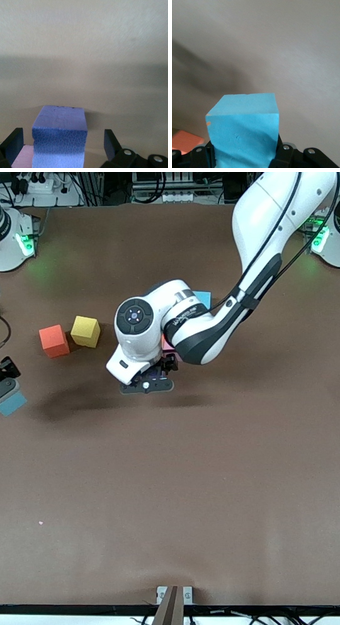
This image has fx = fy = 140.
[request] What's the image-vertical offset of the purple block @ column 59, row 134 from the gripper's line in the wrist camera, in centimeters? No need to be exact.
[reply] 1cm up
